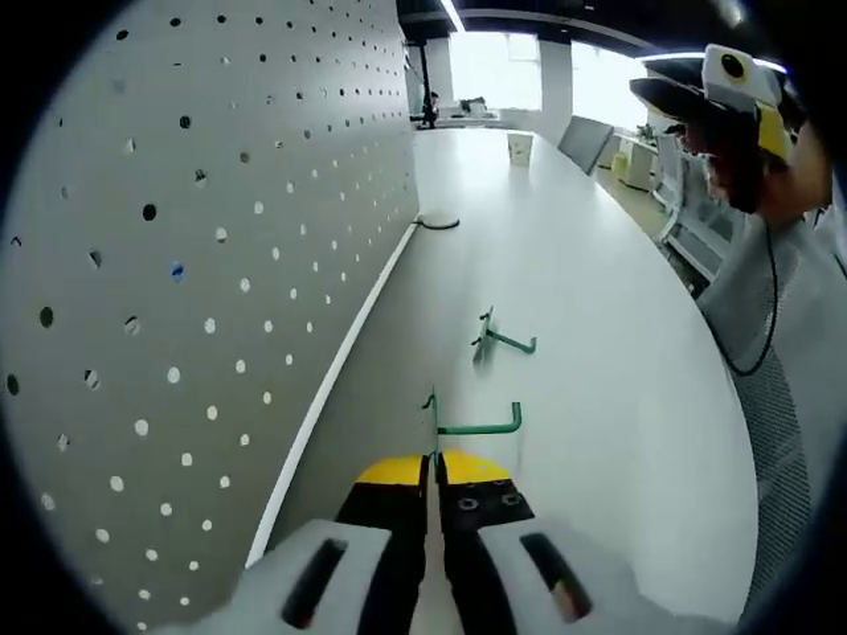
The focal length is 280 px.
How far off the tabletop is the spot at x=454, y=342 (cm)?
Its height is 0.0 centimetres.

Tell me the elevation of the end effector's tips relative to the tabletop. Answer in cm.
The tips are 3.4 centimetres up.

